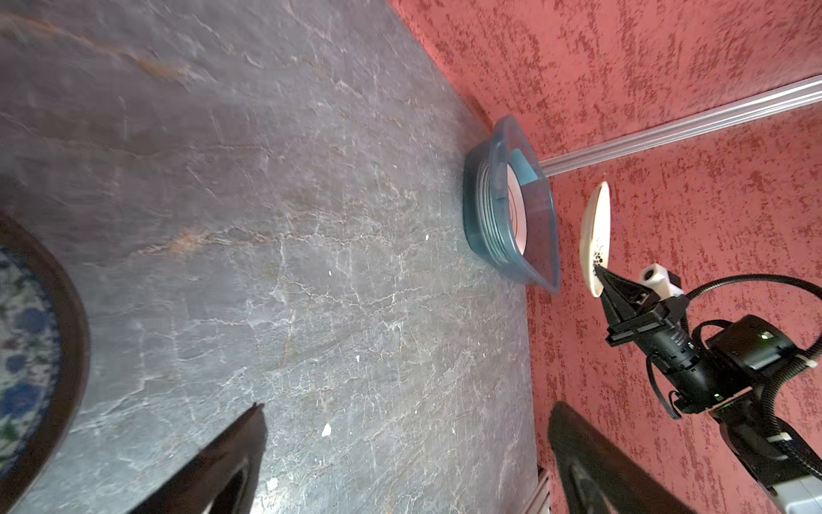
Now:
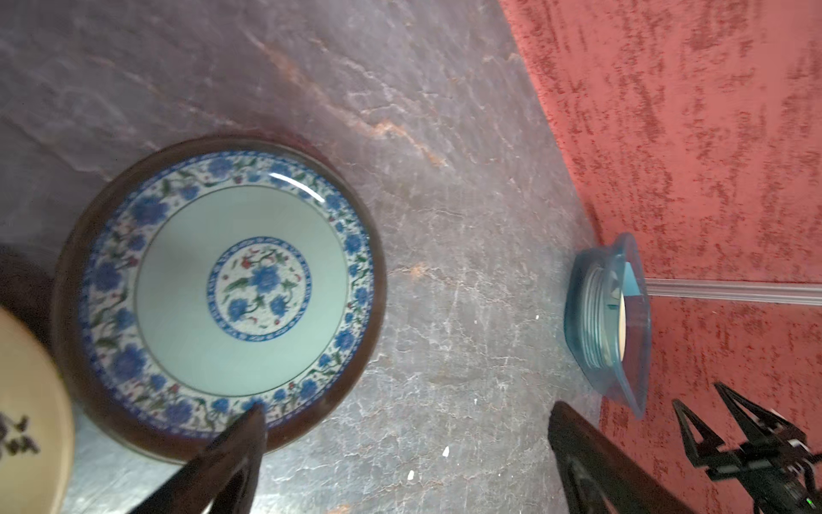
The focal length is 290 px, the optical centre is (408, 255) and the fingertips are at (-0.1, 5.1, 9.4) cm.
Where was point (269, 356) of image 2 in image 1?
out of view
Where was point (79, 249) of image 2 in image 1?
out of view
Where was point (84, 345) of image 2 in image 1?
out of view
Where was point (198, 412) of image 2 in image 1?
out of view
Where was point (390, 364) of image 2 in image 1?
[174, 383]
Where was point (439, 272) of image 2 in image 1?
[237, 232]
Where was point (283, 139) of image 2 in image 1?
out of view
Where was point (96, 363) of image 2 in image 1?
out of view
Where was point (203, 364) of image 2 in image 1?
out of view
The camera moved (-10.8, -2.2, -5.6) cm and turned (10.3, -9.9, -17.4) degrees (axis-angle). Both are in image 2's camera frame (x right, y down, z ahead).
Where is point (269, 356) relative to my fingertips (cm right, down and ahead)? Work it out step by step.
Match in image 1: out of view, so can't triangulate
Estimated depth ≈ 16.7 cm
Right of the camera ≈ -8.0 cm
Down from the camera ≈ 5.5 cm
From the fingertips = (right, down, depth) - fingertips = (-8.0, 5.5, 16.7) - (-0.1, 5.1, 9.4) = (-7.9, 0.4, 7.3) cm
Between the fingers? no
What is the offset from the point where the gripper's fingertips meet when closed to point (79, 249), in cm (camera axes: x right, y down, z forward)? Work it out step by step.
Match in image 1: out of view, so can't triangulate
Estimated depth ≈ 10.7 cm
Right of the camera = (x - centre x) * depth / focal length = (79 - 408) * 10.7 / 290 = -12.1 cm
Down from the camera = (y - centre y) * depth / focal length = (249 - 255) * 10.7 / 290 = -0.2 cm
From the fingertips = (right, down, depth) - fingertips = (-12.1, -0.2, 10.7) - (-0.1, 5.1, 9.4) = (-12.0, -5.3, 1.3) cm
Between the fingers? no
